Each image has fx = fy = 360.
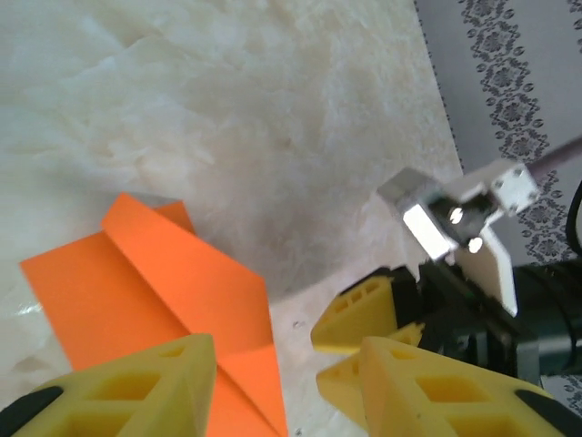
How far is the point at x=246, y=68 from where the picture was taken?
The z-distance from the camera to the point at x=246, y=68 is 29.4 cm.
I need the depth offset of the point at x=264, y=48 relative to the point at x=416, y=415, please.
The difference in camera distance, the point at x=264, y=48 minus the point at x=416, y=415, is 25.4 cm.
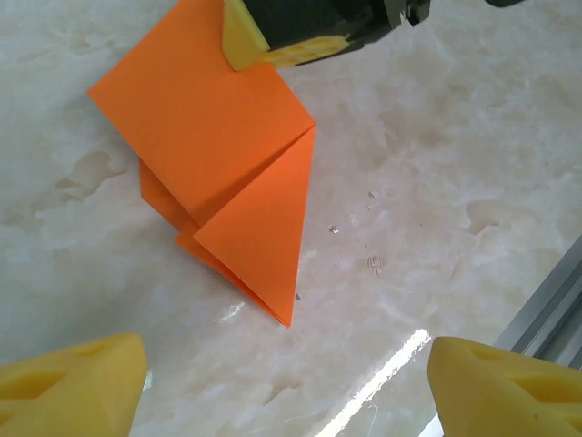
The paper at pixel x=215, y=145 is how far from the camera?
The camera sees the paper at pixel x=215, y=145 at a depth of 19.6 cm.
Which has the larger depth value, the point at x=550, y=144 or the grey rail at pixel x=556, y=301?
Comparing the point at x=550, y=144 with the grey rail at pixel x=556, y=301, the object at greater depth is the point at x=550, y=144.
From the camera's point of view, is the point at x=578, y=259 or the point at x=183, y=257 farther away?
Between the point at x=183, y=257 and the point at x=578, y=259, the one lying at greater depth is the point at x=578, y=259.
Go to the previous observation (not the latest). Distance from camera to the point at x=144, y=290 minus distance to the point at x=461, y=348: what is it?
The range offset of the point at x=144, y=290 beyond the point at x=461, y=348 is 5.4 cm.
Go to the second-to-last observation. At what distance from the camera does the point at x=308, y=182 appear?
The camera depth at the point at x=308, y=182 is 32.3 cm.
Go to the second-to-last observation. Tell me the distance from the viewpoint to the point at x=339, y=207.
Judging by eye, the point at x=339, y=207 is 34.8 cm from the camera.
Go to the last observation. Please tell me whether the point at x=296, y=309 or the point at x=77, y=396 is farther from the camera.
Between the point at x=296, y=309 and the point at x=77, y=396, the greater distance from the camera belongs to the point at x=296, y=309.
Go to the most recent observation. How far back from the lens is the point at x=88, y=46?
The point at x=88, y=46 has a depth from the camera of 27.3 cm.
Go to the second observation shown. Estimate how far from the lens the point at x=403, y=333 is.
The camera sees the point at x=403, y=333 at a depth of 25.8 cm.
